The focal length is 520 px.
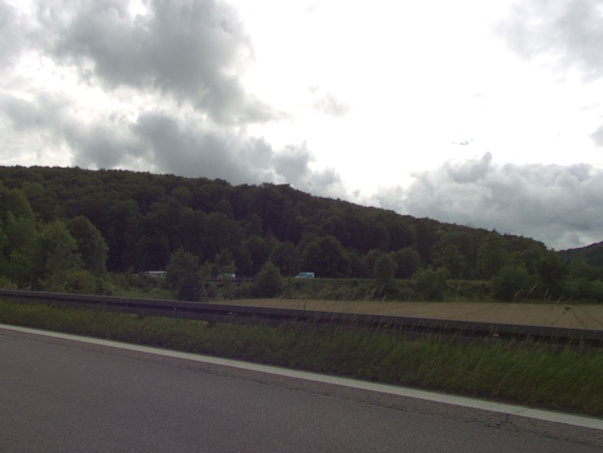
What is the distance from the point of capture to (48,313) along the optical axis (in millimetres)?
10547

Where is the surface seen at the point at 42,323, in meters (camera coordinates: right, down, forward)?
(-5.62, 2.03, 10.48)

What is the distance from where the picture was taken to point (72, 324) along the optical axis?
9.90 metres

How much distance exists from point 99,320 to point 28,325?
234 centimetres

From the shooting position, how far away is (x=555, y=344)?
226 inches

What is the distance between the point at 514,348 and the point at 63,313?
866cm

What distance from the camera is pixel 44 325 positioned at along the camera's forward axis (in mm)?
10314

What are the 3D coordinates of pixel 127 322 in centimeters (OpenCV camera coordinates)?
(-329, 176, 934)

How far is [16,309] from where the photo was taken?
11.2 metres

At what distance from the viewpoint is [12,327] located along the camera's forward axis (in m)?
10.3

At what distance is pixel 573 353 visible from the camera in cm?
570

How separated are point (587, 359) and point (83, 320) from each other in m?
8.30

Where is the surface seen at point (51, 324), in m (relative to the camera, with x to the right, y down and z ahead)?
(-5.29, 2.02, 10.23)

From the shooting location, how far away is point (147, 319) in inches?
382

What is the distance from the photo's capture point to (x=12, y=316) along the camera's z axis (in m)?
11.1
